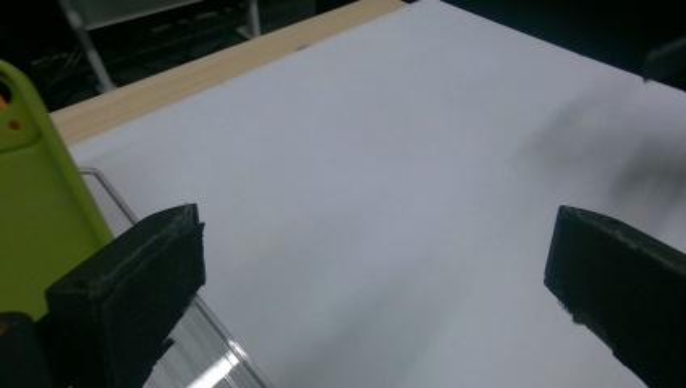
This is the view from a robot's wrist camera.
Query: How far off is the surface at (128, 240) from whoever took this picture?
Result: 66 millimetres
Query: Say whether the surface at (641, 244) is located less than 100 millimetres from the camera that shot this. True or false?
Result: True
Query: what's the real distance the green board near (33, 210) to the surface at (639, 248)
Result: 218 millimetres
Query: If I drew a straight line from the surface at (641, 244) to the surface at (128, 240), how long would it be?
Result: 96 millimetres
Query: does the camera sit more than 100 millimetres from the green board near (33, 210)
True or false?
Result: True
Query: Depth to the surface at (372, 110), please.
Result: 357 millimetres
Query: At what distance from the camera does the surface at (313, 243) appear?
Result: 248 millimetres
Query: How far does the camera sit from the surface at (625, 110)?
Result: 387 millimetres
